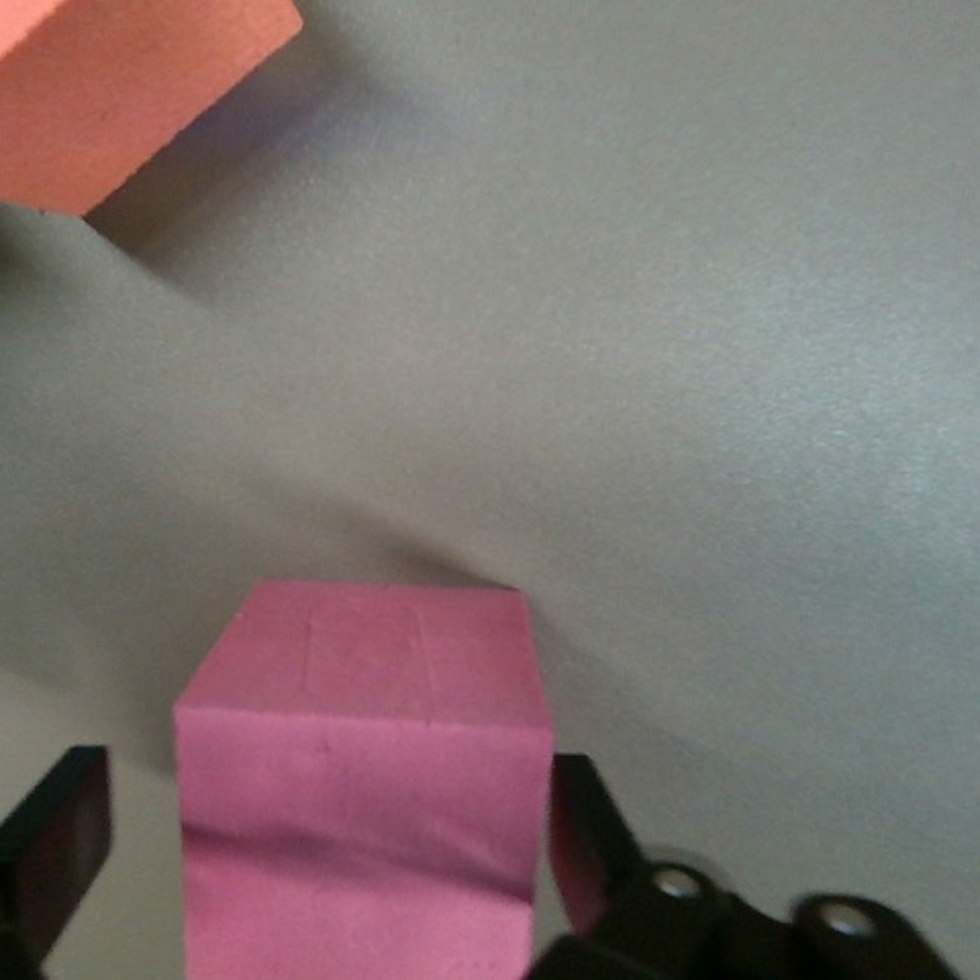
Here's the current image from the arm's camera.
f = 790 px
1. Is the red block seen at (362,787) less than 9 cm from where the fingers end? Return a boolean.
True
